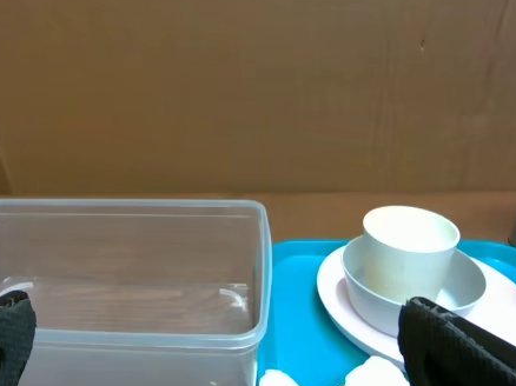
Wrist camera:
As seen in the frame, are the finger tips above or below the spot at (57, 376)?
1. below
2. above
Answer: 2. above
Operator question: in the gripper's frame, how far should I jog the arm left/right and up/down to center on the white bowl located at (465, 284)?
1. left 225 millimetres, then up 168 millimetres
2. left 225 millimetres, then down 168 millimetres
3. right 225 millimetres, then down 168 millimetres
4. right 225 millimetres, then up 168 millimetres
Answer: 3. right 225 millimetres, then down 168 millimetres
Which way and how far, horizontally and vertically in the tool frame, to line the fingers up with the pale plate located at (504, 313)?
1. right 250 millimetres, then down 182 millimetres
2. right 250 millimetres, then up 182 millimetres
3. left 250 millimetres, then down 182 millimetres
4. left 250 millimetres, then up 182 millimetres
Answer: 1. right 250 millimetres, then down 182 millimetres
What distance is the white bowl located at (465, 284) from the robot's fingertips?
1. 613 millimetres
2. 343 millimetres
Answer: 2. 343 millimetres
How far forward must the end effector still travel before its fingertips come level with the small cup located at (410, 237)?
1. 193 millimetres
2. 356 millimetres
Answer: 1. 193 millimetres
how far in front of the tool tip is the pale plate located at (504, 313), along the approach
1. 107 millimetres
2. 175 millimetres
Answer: 2. 175 millimetres
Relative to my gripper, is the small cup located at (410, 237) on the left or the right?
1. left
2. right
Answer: 2. right
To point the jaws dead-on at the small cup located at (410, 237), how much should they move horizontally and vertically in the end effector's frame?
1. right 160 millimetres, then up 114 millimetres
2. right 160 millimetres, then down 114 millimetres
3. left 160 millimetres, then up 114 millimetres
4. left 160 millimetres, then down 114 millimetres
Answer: 2. right 160 millimetres, then down 114 millimetres
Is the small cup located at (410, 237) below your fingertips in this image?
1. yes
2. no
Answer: 2. no
